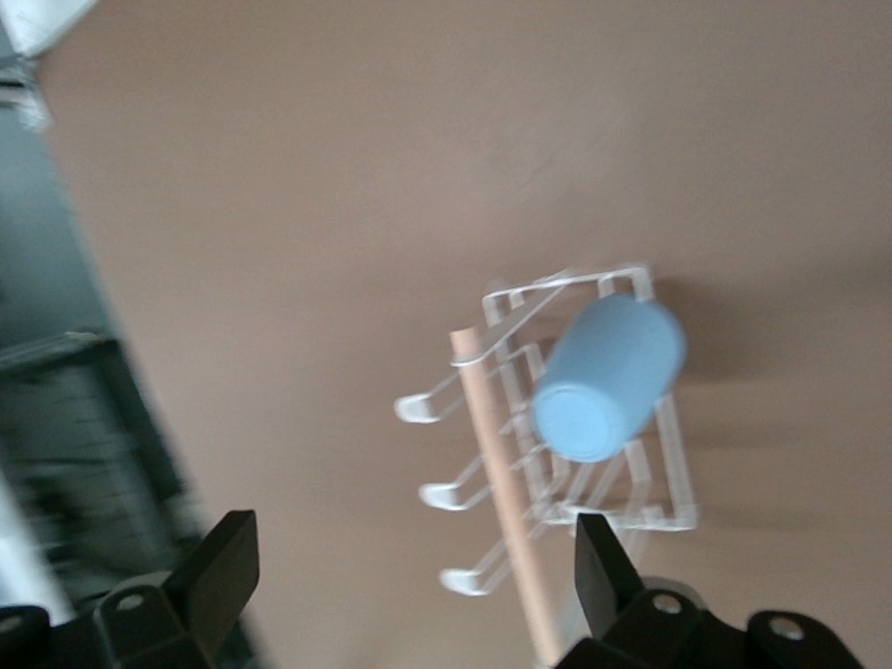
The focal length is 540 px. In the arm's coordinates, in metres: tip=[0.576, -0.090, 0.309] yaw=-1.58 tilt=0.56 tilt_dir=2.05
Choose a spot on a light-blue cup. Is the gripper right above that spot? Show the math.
Light-blue cup: pixel (609, 378)
Going straight down, the gripper lands at: (573, 366)
Offset right in the picture: about 0.020 m
Offset up in the picture: about -0.002 m
Picture right, in the arm's axes = (cos(yaw), sin(yaw)) = (cos(-1.58), sin(-1.58)) = (-0.009, -1.000)
Picture up, in the arm's axes = (-sin(yaw), cos(yaw)) = (1.000, -0.009)
Move = offset right * picture right + offset up * picture up = 0.020 * (-0.009, -1.000) + (-0.002) * (1.000, -0.009) = (-0.002, -0.020) m
New position = tip + move = (0.576, -0.090) + (-0.002, -0.020) = (0.574, -0.110) m
Length of the move = sqrt((-0.002)^2 + (-0.020)^2) = 0.02010 m
Lined up (within 0.02 m)? 0.02010 >= 0.02, so no
